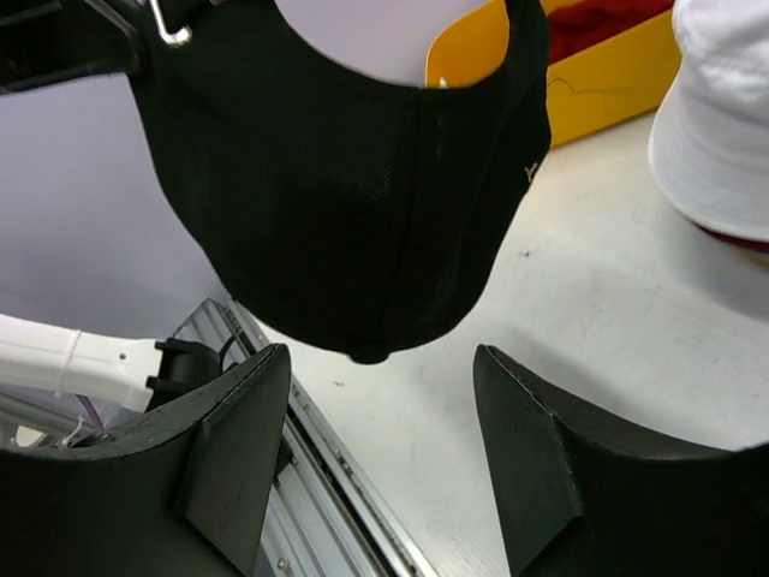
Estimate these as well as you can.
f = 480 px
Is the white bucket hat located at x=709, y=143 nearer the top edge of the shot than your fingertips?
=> yes
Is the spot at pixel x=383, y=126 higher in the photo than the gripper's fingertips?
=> yes
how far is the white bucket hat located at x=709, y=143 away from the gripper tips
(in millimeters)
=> 293 mm
